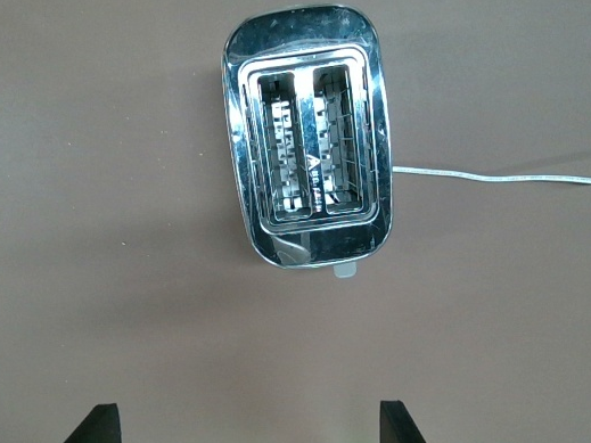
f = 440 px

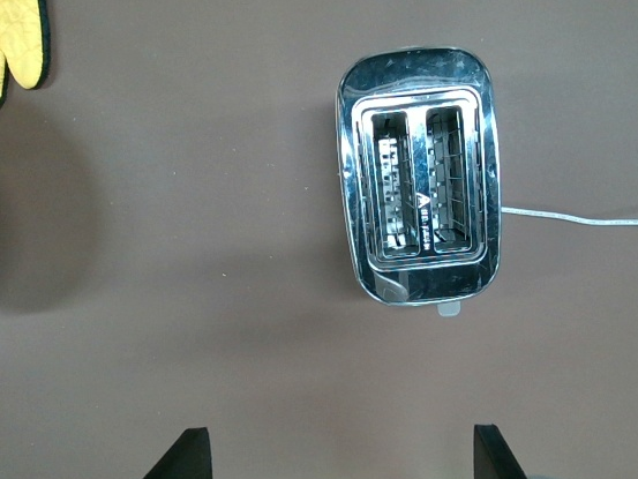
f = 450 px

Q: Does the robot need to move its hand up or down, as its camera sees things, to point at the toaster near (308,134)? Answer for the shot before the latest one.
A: up
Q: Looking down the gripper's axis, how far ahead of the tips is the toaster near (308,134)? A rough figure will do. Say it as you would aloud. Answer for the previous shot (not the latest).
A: twenty-eight centimetres
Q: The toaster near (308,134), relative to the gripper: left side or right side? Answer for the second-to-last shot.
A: right
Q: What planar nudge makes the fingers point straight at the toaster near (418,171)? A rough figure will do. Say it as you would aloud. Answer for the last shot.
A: right by six centimetres, then up by twelve centimetres
